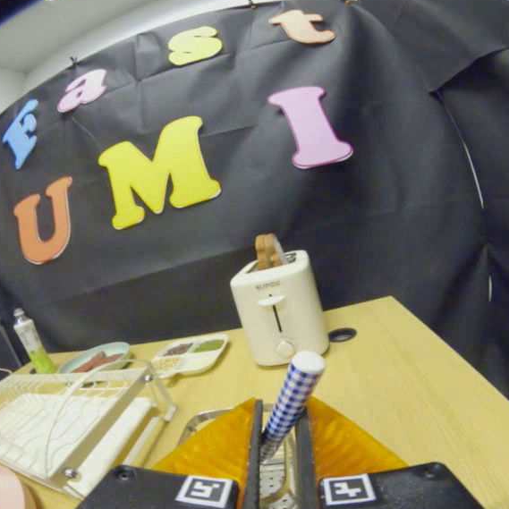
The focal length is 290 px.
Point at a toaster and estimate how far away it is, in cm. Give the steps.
Pixel: (275, 292)
Endpoints: (240, 320), (319, 299)
Size in the image = sqrt((319 - 240)**2 + (320 - 299)**2) = 82 px
Real size ~ 12.3 cm
Depth = focal length * real size / size in the image = 290 * 12.3 / 82 = 43.5 cm
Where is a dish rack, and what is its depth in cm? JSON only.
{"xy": [72, 435], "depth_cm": 28.7}
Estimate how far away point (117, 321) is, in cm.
78.2
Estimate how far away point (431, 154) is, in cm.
63.8
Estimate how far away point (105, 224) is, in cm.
72.8
